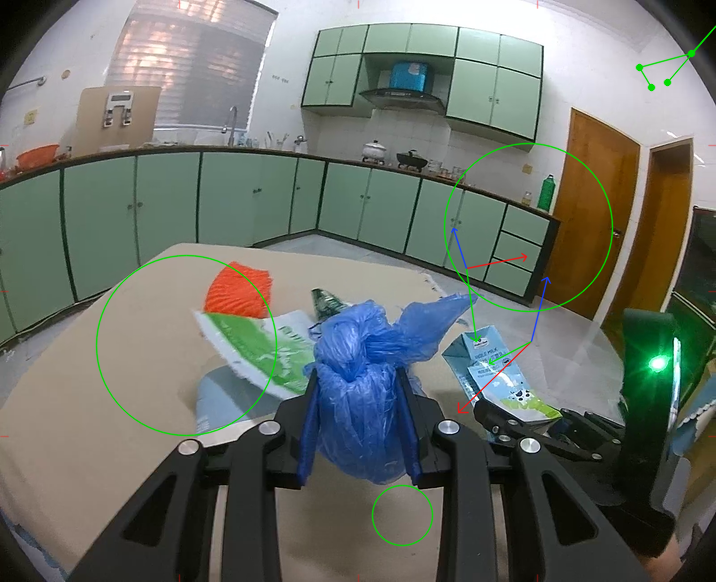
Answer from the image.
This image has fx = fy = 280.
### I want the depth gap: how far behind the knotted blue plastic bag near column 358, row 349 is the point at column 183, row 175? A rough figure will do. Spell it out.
one hundred nine centimetres

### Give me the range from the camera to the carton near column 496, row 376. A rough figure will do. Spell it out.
twenty-one centimetres

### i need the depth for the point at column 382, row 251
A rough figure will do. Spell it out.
two hundred forty-two centimetres

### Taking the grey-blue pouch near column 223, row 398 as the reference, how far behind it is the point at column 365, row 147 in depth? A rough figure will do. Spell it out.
two hundred seventeen centimetres

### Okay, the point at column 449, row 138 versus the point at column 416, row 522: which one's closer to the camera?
the point at column 416, row 522

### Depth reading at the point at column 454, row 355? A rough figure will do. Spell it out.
twenty-three centimetres

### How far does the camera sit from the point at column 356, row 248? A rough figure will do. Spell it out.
two hundred forty-three centimetres

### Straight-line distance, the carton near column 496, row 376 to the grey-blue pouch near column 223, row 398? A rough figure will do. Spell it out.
twenty-one centimetres

